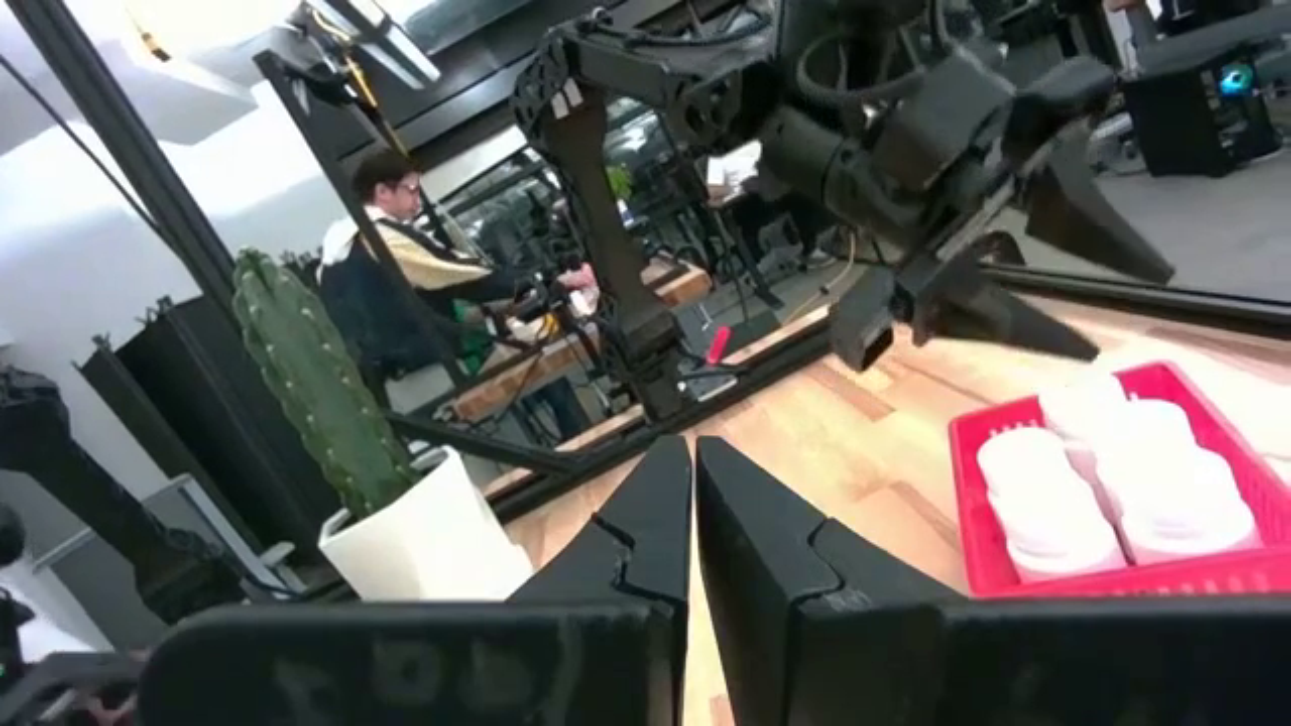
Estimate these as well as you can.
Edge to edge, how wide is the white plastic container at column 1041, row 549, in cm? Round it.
2 centimetres

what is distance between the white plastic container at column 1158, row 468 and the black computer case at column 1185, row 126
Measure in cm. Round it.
357 centimetres

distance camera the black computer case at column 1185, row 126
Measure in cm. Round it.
287 centimetres

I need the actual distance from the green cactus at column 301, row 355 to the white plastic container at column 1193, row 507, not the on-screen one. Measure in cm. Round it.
55 centimetres

